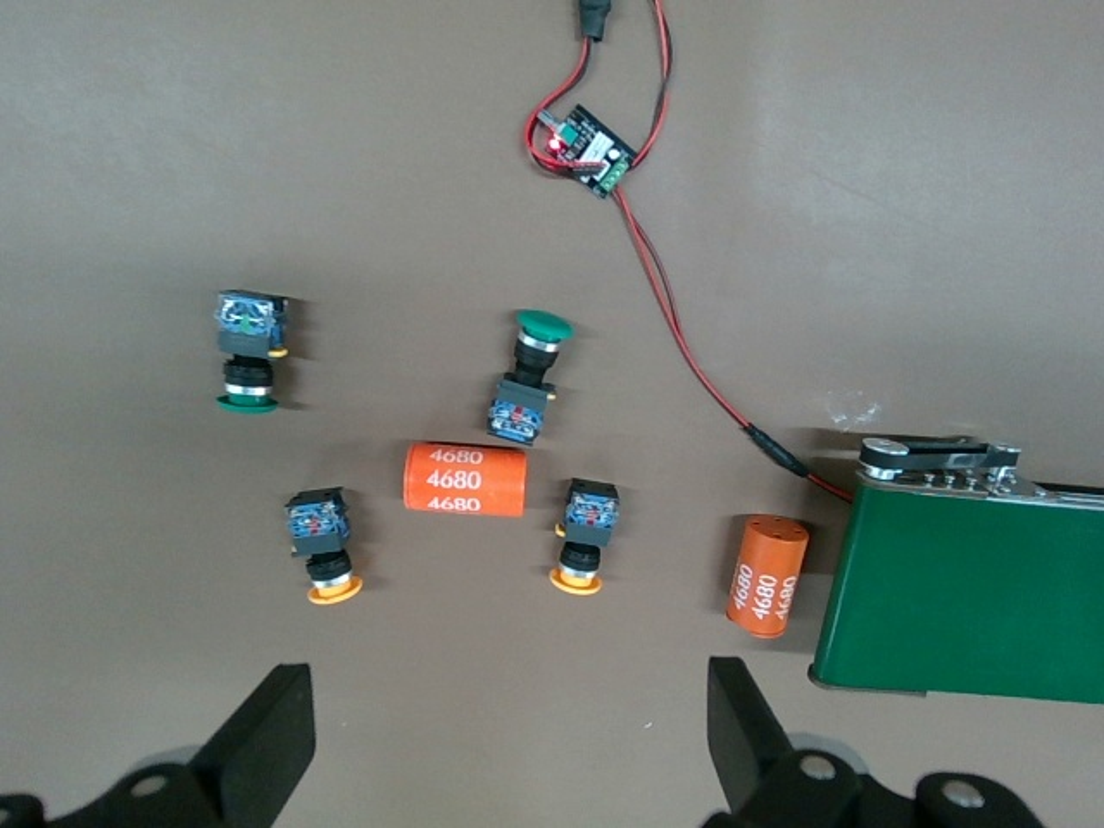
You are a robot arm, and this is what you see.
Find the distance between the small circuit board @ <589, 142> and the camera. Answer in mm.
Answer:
Approx. 416 millimetres
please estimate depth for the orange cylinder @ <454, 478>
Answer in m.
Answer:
Approx. 0.447 metres
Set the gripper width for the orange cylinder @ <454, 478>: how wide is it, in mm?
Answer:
Approx. 46 millimetres
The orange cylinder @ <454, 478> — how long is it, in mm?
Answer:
Approx. 80 millimetres
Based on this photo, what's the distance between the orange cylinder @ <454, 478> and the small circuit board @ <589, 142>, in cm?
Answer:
Approx. 23.2 centimetres
